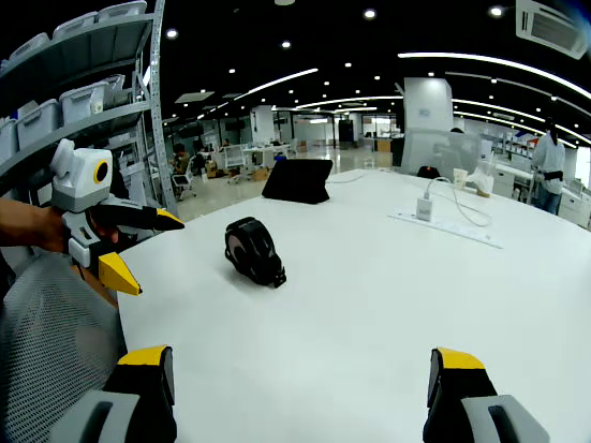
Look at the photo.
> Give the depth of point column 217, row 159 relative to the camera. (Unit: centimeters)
513.0
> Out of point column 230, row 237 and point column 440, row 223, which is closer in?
point column 230, row 237
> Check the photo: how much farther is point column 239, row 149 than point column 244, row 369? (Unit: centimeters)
493.1
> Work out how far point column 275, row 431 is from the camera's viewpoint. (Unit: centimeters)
12.3
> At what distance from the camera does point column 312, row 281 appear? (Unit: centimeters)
31.7
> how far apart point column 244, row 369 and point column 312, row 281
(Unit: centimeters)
16.2
